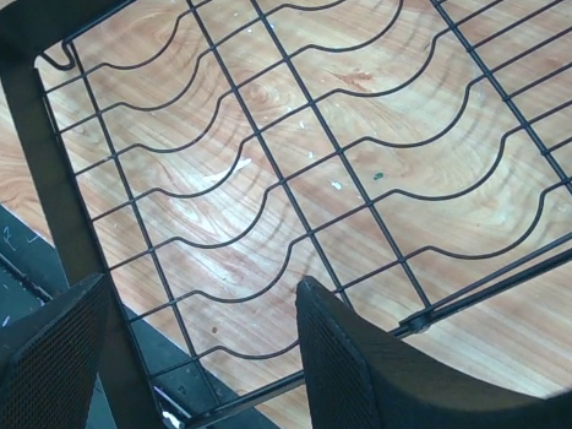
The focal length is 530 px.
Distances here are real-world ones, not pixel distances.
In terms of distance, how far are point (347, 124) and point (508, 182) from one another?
0.096 metres

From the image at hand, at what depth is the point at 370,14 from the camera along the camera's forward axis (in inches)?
13.48

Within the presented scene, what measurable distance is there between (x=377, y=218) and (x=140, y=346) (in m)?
0.164

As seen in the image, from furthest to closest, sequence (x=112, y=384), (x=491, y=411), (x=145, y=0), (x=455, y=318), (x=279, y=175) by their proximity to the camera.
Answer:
1. (x=145, y=0)
2. (x=279, y=175)
3. (x=455, y=318)
4. (x=112, y=384)
5. (x=491, y=411)

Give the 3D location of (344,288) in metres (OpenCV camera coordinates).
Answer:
(0.033, 0.043, 0.311)

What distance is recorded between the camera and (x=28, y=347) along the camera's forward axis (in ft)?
0.283

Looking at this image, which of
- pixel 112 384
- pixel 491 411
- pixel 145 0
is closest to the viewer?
pixel 491 411

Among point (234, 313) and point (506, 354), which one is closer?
point (506, 354)

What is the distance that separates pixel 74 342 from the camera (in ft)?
0.356

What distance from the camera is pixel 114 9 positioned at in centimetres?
36.5

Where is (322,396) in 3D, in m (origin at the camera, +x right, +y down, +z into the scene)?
(0.007, 0.037, 0.109)

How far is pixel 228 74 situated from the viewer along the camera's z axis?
0.345 metres

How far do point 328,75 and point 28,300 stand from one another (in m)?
0.256

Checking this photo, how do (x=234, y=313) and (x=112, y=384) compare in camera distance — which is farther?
(x=234, y=313)

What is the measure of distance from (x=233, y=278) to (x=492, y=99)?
0.184 metres

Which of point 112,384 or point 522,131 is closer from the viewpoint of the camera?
point 112,384

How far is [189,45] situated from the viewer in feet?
1.179

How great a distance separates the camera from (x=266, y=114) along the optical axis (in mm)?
339

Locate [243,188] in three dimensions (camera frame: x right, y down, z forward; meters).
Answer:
(-0.028, -0.017, 0.334)

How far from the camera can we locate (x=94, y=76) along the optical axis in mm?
368

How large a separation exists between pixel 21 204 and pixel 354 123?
24.7cm

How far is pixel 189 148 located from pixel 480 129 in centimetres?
17.7

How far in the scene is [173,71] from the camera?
0.358 meters
